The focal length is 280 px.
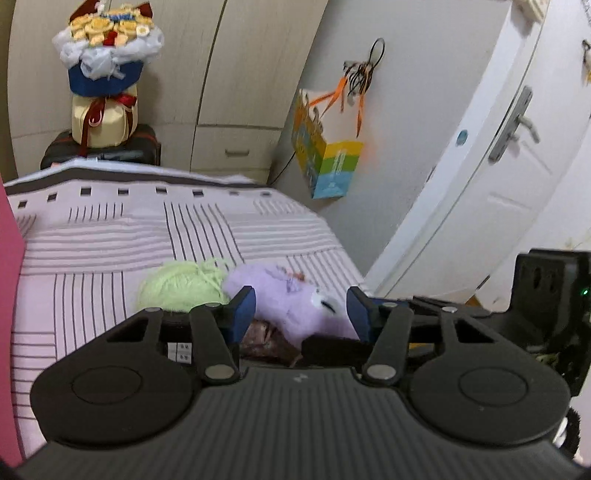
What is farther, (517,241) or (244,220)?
(517,241)

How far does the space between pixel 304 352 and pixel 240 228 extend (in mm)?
208

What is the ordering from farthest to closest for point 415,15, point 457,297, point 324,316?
1. point 457,297
2. point 415,15
3. point 324,316

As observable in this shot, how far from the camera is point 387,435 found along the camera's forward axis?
39 millimetres

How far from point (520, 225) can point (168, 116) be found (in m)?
1.440

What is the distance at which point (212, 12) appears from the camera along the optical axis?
0.615 meters

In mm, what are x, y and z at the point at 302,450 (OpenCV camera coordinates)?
(1, 39, 36)

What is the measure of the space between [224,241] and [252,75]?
2.504ft

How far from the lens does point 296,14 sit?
73.0 centimetres

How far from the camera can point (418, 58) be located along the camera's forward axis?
510 millimetres

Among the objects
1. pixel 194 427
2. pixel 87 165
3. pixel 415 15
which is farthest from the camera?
pixel 415 15

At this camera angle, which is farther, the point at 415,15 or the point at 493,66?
the point at 415,15

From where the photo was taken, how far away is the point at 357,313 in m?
0.129

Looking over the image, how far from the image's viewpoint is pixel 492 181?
0.611 m

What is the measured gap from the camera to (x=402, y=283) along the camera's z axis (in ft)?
2.656

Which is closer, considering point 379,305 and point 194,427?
point 194,427

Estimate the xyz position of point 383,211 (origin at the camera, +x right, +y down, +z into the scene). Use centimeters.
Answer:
(20.7, -3.9, 64.7)

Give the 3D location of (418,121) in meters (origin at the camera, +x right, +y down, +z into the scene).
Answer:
(0.265, -0.234, 0.537)

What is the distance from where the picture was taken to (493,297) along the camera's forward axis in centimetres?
119.2

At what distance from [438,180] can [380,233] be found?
19.8 cm

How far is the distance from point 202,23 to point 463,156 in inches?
31.72

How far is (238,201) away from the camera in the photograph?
0.382 metres

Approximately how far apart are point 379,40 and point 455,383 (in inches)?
31.80
